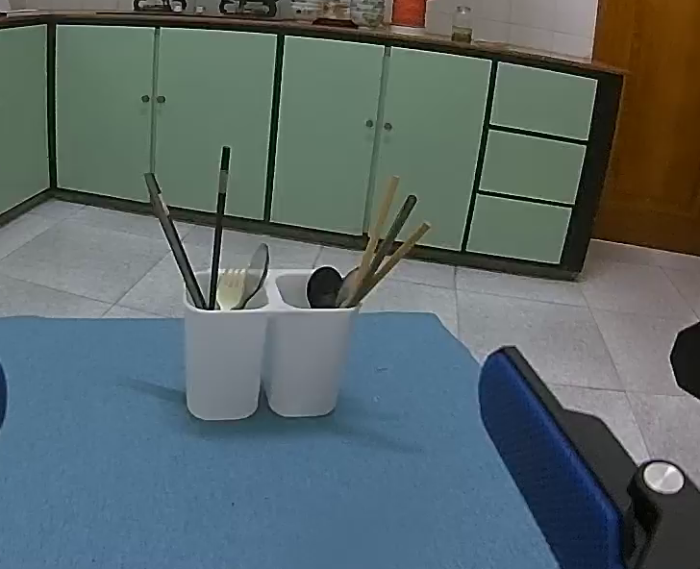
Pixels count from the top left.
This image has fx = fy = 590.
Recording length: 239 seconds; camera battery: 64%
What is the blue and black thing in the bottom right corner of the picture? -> It looks like part of a chair with a blue padded surface and a black frame.
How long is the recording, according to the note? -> 239 seconds
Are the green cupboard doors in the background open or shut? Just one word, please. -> Shut
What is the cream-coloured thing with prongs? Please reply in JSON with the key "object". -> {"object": "fork"}
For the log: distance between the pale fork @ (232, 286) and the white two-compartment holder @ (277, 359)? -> about 0.08 meters
